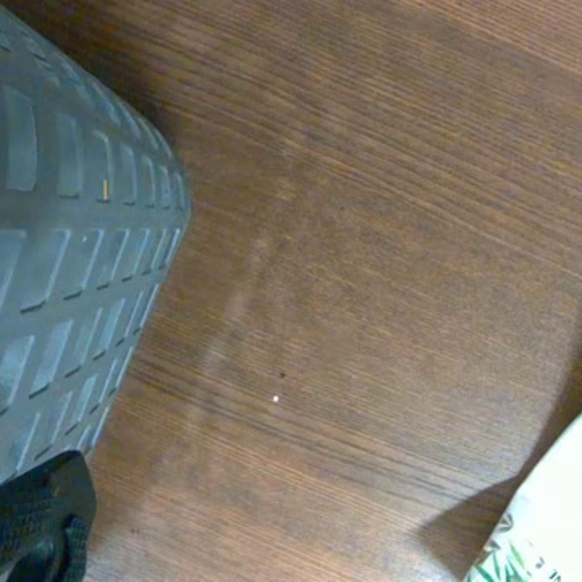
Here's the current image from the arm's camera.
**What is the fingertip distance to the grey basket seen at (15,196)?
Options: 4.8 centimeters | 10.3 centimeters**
10.3 centimeters

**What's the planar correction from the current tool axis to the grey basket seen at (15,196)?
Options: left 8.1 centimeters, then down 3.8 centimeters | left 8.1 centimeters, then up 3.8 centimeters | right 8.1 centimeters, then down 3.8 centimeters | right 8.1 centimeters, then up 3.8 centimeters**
left 8.1 centimeters, then up 3.8 centimeters

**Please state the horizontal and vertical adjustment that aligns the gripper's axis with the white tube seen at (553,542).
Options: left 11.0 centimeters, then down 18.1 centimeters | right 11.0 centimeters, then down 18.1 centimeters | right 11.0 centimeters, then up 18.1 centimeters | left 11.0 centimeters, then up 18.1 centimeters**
right 11.0 centimeters, then down 18.1 centimeters

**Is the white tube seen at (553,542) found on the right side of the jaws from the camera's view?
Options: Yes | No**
Yes

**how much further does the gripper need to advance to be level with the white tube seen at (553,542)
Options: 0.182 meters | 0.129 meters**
0.129 meters

